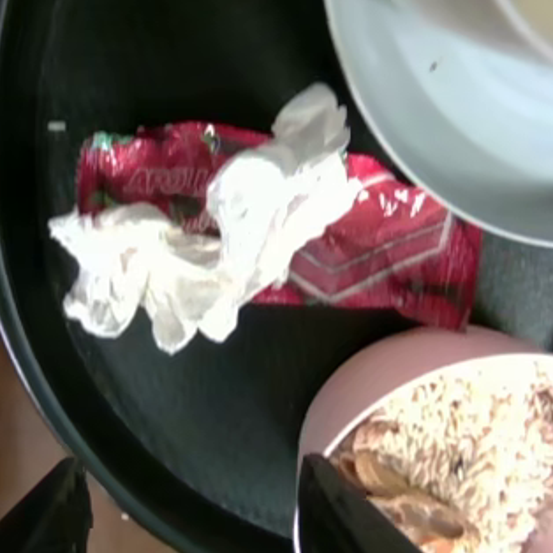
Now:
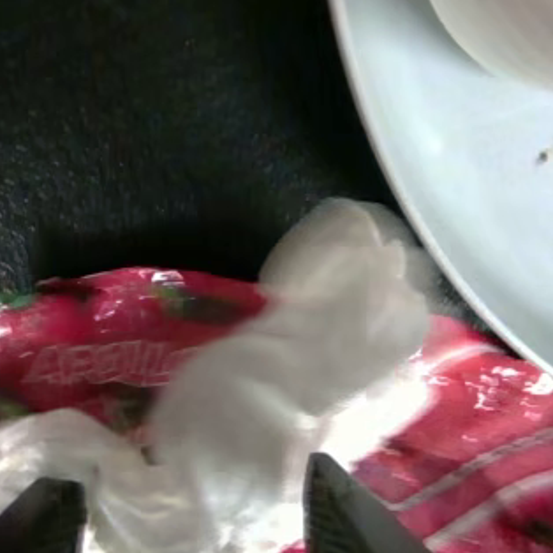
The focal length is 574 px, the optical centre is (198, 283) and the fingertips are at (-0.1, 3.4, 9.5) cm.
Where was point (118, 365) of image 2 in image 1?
[179, 182]
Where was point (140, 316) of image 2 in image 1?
[194, 151]
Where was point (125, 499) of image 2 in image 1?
[177, 248]
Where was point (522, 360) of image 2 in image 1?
[411, 185]
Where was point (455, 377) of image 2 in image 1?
[372, 191]
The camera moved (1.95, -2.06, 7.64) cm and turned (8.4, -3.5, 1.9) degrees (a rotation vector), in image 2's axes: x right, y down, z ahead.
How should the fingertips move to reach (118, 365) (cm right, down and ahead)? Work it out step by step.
Match in image 1: (179, 182)
Lens distortion: small
Corrected for the turn = (179, 182) rotated by (-8.4, 3.5, -1.9) degrees = (212, 267)
Shift in y = 267 − 365 = -98 px
Pixels from centre = 267 − 283 = -16 px
Depth = (focal length × move down − pixels from centre × move ahead) ÷ shift = (574 × (-2.06) − (-16) × 7.64) ÷ (-98) = (-1182.44 − (-122.24)) ÷ (-98) = -1060.2 ÷ (-98) = 10.8 cm
Right of the camera = (x − centre x) × depth ÷ focal length = (118 − 198) × 10.8 ÷ 574 = -1.5 cm
Down from the camera = (y − centre y) × depth ÷ focal length = (365 − 283) × 10.8 ÷ 574 = 1.5 cm
Offset = (right, down, depth) − fingertips = (-1.5, 1.5, 10.8) − (-0.1, 3.4, 9.5) = (-1.4, -1.9, 1.3) cm
Between the fingers? no
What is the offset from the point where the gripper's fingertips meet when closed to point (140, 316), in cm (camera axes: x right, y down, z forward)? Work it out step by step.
Match in image 1: (194, 151)
Lens distortion: small
Corrected for the turn = (194, 151) rotated by (-8.4, 3.5, -1.9) degrees = (226, 237)
Shift in x = 226 − 140 = 86 px
Pixels from centre = 226 − 198 = 28 px
Depth = (focal length × move right − pixels from centre × move ahead) ÷ shift = (574 × 1.95 − 28 × 7.64) ÷ 86 = (1119.3 − 213.92) ÷ 86 = 905.38 ÷ 86 = 10.5 cm
Right of the camera = (x − centre x) × depth ÷ focal length = (140 − 198) × 10.5 ÷ 574 = -1.1 cm
Down from the camera = (y − centre y) × depth ÷ focal length = (316 − 283) × 10.5 ÷ 574 = 0.6 cm
Offset = (right, down, depth) − fingertips = (-1.1, 0.6, 10.5) − (-0.1, 3.4, 9.5) = (-1.0, -2.8, 1.0) cm
Between the fingers? no
